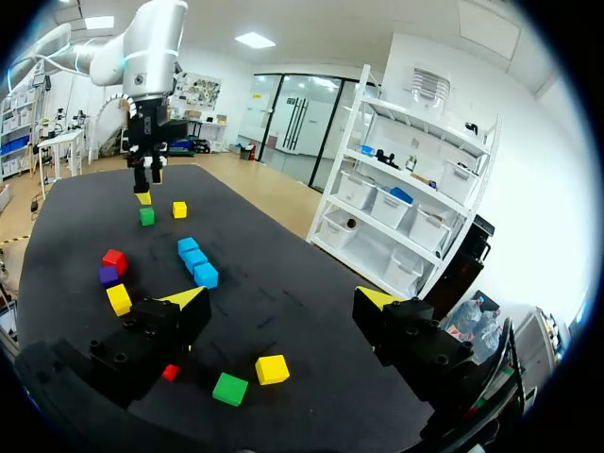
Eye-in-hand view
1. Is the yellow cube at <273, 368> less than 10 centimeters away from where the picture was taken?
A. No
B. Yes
A
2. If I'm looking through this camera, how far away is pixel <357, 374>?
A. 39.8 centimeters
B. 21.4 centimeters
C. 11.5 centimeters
B
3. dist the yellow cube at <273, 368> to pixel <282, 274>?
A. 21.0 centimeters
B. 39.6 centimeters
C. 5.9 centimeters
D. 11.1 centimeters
A
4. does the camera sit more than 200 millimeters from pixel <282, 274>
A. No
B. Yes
B
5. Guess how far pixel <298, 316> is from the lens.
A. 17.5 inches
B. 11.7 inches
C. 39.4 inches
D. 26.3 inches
B
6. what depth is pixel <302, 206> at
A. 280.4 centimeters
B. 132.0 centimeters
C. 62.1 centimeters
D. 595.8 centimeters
A
